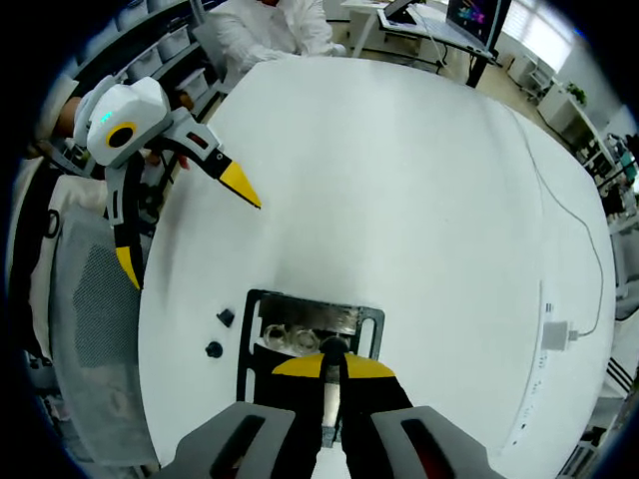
1. Is the gap between the camera and the stopper at [335, 346] smaller than 10 inches? (yes/no)
Yes.
2. Checking: how far is the point at [473, 398] from the stopper at [335, 346] in inches? A rough figure will do.
8
3. So how far away from us is the point at [233, 253] in this picture in inches? A rough figure will do.
9
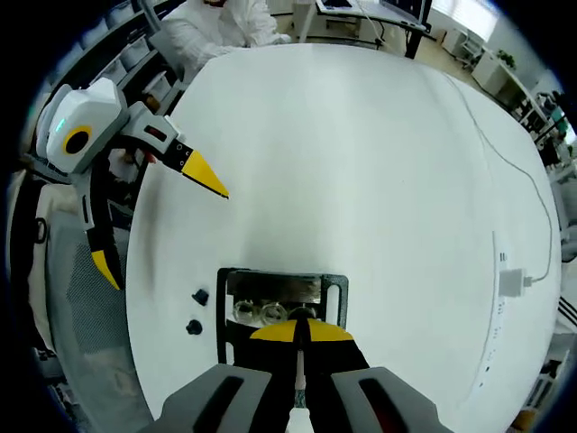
4. Is the gap between the camera and the point at [249, 121] smaller than 20 inches? (yes/no)
Yes.
5. Checking: how far is the vials at [257, 312] from the point at [186, 115] in inches? A rough figure will do.
14
6. So how far away from us is the vials at [257, 312] in this picture in inches? A rough figure will do.
5
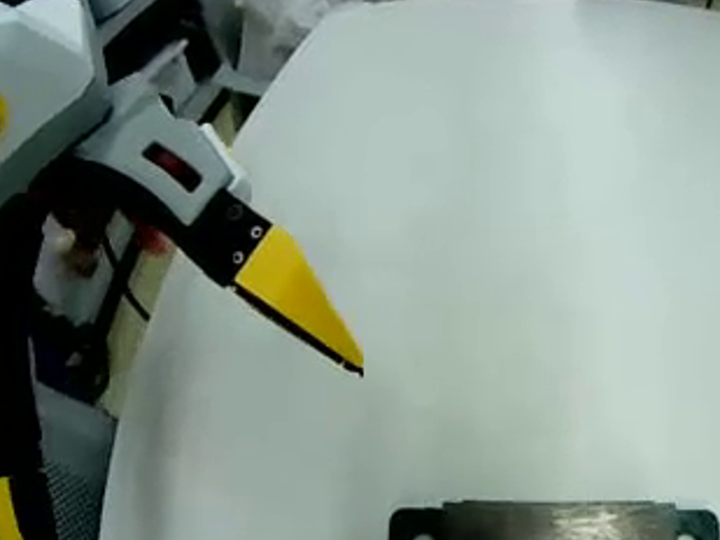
7. Is the gap between the camera and the point at [227, 219] smaller than 10 inches? (yes/no)
Yes.
8. Checking: how far is the point at [620, 494] from the point at [527, 3] in inches? A rough figure will do.
18
9. So how far away from us is the point at [558, 154] in this picture in inches? A rough figure will do.
11
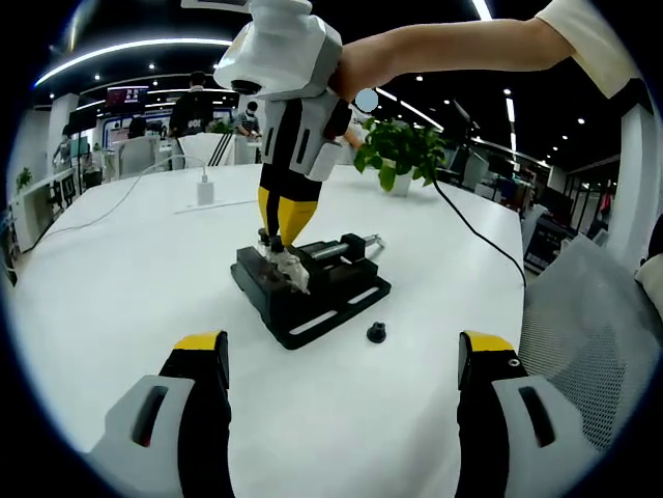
10. Is the gap between the camera and the white charger at [204, 191] smaller than 30 inches? (yes/no)
Yes.
11. Checking: how far is the dark vise at [322, 303] from the white charger at [204, 191] in inches? A rough figure will do.
15
12. So how far away from us is the point at [413, 356] in this picture in inches? A rough figure will do.
7
